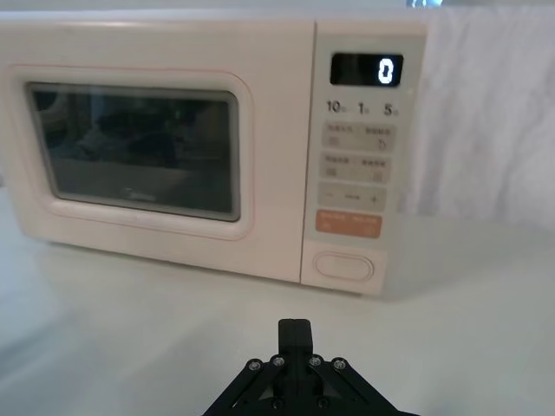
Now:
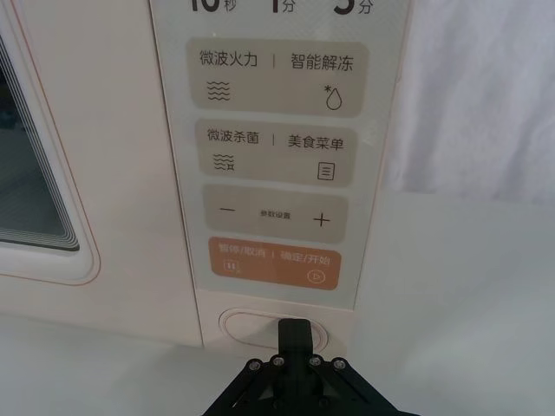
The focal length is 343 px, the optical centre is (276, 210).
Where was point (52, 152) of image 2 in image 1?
[245, 166]
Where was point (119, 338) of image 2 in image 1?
[243, 281]
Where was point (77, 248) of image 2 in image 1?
[237, 220]
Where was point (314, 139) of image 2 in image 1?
[372, 162]
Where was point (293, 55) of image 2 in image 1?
[367, 128]
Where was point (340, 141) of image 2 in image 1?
[384, 163]
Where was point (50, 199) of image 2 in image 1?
[232, 191]
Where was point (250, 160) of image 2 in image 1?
[343, 171]
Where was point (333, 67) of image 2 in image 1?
[382, 133]
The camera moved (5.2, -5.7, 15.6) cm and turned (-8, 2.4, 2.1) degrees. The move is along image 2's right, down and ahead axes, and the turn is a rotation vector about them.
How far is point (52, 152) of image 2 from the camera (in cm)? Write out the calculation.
Match in image 1: (245, 166)
Lens distortion: small
Corrected for the turn = (245, 166) rotated by (8, -2.4, -2.1) degrees = (227, 117)
Shift in x = 227 - 52 = 175 px
Pixels from centre = 227 - 276 = -49 px
Depth = (focal length × move right - pixels from centre × move ahead) / shift = (343 × 5.2 - (-49) × 15.6) / 175 = (1783.6 - (-764.4)) / 175 = 2548 / 175 = 14.6 cm
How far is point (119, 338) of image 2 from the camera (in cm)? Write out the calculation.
Match in image 1: (243, 281)
Lens distortion: small
Corrected for the turn = (243, 281) rotated by (8, -2.4, -2.1) degrees = (231, 234)
Shift in x = 231 - 119 = 112 px
Pixels from centre = 231 - 276 = -45 px
Depth = (focal length × move right - pixels from centre × move ahead) / shift = (343 × 5.2 - (-45) × 15.6) / 112 = (1783.6 - (-702)) / 112 = 2485.6 / 112 = 22.2 cm
